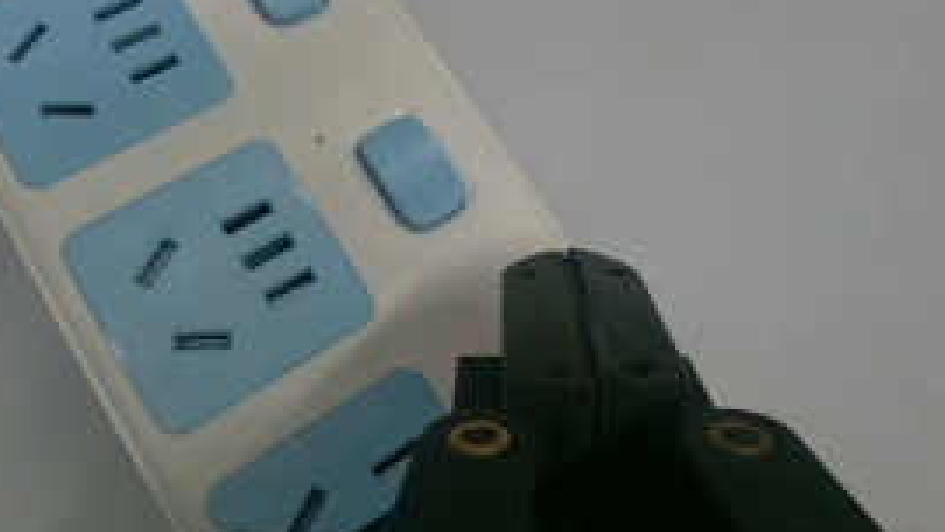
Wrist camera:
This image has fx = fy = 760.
Express, in the camera's frame, the shift needed to bring the blue switch at [407, 166] to the location of the power strip at [267, 204]: left/right, up/down, forward/back. (Unit: cm)
left 2; down 1; back 0
Is the width of the blue switch larger than 2.2 centimetres? True or false?
false
